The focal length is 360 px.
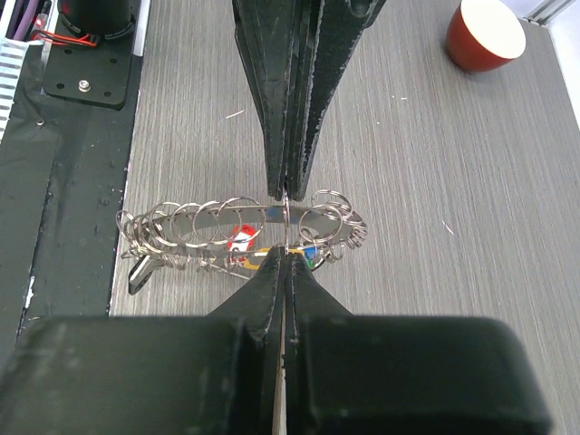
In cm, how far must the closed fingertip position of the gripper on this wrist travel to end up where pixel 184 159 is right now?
24.3

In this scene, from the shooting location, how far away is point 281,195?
14.8cm

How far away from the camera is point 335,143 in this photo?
0.423 meters

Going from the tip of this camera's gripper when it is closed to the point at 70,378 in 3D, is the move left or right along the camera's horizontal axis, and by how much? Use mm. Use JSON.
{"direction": "left", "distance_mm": 17}

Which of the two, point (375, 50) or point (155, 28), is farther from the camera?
point (375, 50)

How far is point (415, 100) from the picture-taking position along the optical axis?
1.612 ft

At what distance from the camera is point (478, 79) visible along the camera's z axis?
1.818 feet

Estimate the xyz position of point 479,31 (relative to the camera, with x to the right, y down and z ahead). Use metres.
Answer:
(0.275, -0.272, 0.513)

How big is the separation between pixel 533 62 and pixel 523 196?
0.940 feet

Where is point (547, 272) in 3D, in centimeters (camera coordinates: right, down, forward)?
(34.8, 7.5, 47.6)

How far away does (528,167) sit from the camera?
1.740 feet

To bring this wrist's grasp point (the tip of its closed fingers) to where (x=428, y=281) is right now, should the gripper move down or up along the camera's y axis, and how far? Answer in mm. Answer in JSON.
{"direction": "down", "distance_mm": 56}

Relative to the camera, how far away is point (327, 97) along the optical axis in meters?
0.120

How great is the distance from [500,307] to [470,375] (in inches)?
18.81

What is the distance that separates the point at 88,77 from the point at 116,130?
2.32 inches

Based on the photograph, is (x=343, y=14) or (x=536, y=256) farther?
(x=536, y=256)

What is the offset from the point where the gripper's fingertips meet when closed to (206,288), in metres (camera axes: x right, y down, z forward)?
(-0.075, 0.047, 0.175)

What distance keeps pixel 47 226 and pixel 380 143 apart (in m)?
0.365

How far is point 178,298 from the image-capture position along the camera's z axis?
0.314 metres

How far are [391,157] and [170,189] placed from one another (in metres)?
0.267

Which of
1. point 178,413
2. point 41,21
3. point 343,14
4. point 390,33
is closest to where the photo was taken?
point 178,413

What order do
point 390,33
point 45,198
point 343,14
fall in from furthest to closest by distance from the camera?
1. point 390,33
2. point 45,198
3. point 343,14

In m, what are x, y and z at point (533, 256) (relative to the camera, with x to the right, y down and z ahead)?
(0.328, 0.053, 0.477)

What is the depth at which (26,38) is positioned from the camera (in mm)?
342

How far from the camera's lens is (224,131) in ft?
1.244

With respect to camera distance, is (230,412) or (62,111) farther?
(62,111)

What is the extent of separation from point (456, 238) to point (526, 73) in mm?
374
